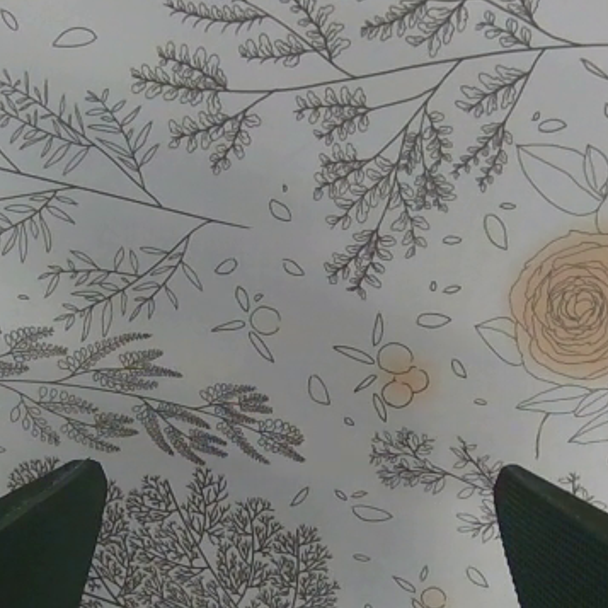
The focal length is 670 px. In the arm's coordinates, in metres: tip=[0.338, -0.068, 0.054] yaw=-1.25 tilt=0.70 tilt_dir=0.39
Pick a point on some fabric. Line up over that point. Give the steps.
Fabric: at (307, 256)
Going straight down, the gripper lands at: (304, 438)
Error right in the picture ≈ 0.001 m
Error up in the picture ≈ 0.050 m
Picture right, in the arm's axes = (cos(yaw), sin(yaw)) = (cos(-1.25), sin(-1.25)) = (0.315, -0.949)
Picture up, in the arm's axes = (-sin(yaw), cos(yaw)) = (0.949, 0.315)
Move = error right × picture right + error up × picture up = 0.001 × (0.315, -0.949) + 0.050 × (0.949, 0.315) = (0.048, 0.015) m
New position = tip + move = (0.338, -0.068) + (0.048, 0.015) = (0.386, -0.053) m
Distance to move = √(0.048² + 0.015²) = 0.050 m
Lined up before the move (within 0.02 m)? 0.050 ≥ 0.02, so no
